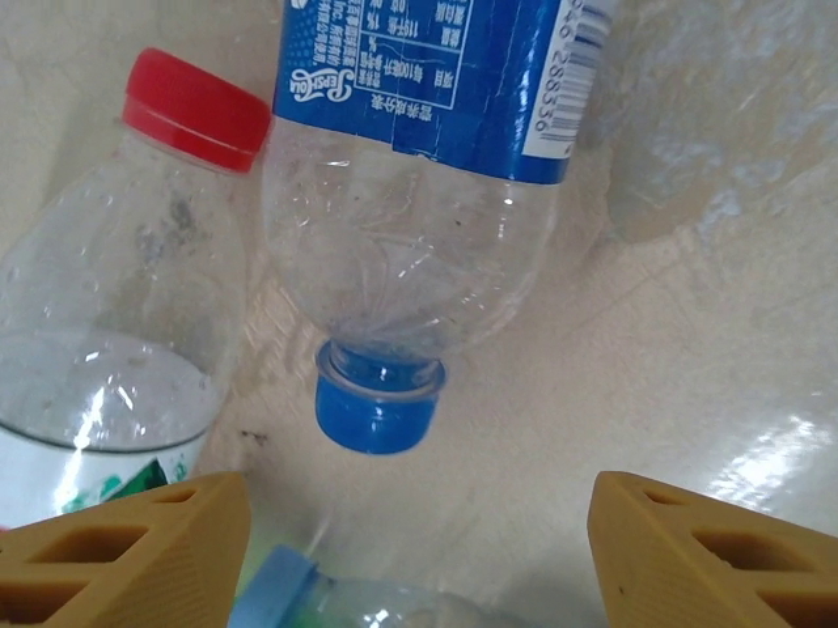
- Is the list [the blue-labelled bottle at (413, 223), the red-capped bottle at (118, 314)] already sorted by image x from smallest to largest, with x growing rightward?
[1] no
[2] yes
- 1
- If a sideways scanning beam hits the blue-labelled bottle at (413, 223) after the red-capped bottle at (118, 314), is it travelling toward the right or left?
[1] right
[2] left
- 1
